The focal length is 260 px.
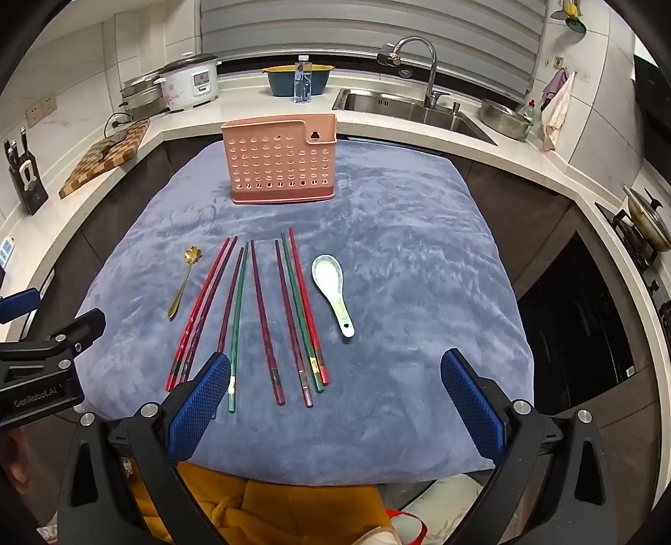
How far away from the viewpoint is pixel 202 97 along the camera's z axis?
29.02 inches

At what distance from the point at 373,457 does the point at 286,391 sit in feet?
0.370

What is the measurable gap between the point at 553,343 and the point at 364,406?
999mm

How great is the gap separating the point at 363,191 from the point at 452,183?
237 millimetres

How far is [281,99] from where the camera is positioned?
2.498ft

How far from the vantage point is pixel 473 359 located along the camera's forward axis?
27.7cm

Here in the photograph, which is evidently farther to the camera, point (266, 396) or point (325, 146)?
point (325, 146)

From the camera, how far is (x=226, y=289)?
0.323 m

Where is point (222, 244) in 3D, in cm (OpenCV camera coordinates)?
(-17.6, -5.7, 36.9)

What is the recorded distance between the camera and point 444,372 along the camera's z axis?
104mm

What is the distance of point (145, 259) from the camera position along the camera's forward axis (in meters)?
0.339

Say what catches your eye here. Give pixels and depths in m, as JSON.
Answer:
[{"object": "pink holder", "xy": [280, 162], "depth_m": 0.385}]

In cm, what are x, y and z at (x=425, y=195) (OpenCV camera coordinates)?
(17.5, -17.0, 47.5)

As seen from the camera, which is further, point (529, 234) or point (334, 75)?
point (334, 75)

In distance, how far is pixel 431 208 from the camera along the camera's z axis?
1.474 feet

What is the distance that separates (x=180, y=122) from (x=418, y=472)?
1.067 m

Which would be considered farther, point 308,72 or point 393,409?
point 308,72

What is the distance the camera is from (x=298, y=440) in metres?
0.221
